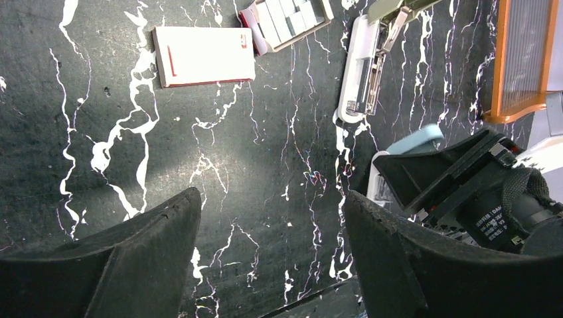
Let me know the depth of the point at (34,99). In m, please. Answer: 0.169
What's the camera's distance to the point at (495,30) in m? Answer: 0.427
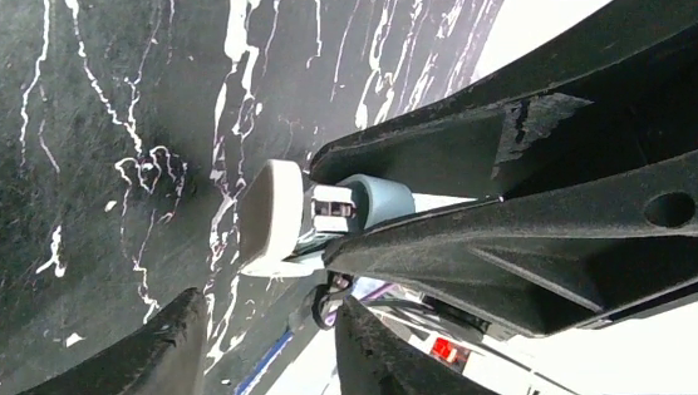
Let me know the depth of the blue stapler located at (352,201). In m, please. Answer: 0.157
What's the camera's distance to the point at (139,77) in m? Answer: 0.127
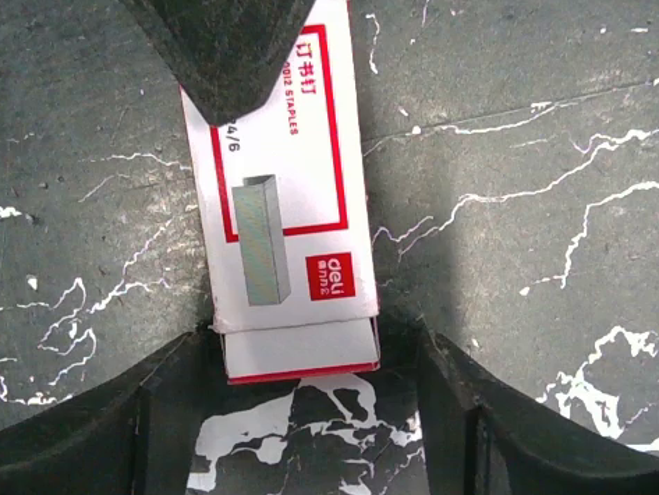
Let me know the depth of the staple box located at (284,198). In m, please. Answer: 0.130
What's the camera's distance to the point at (180,127) in m? Answer: 0.145
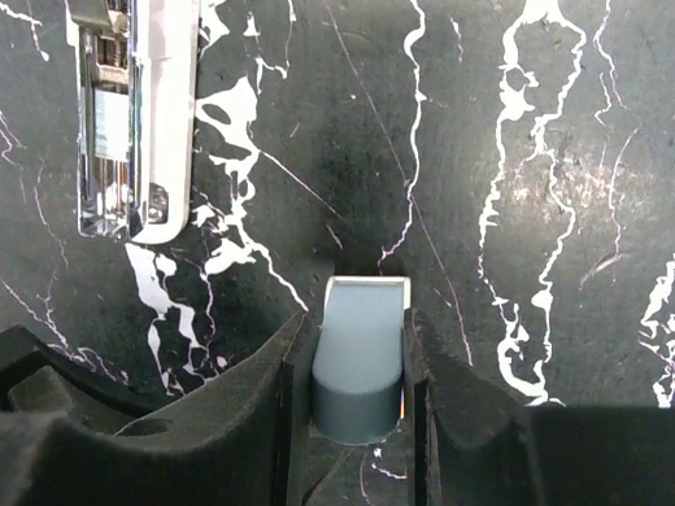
Let me know the depth of the cream-beige stapler located at (133,83). In m, please. Answer: 0.159
What's the camera's distance to the point at (448,419) in m? Answer: 0.075
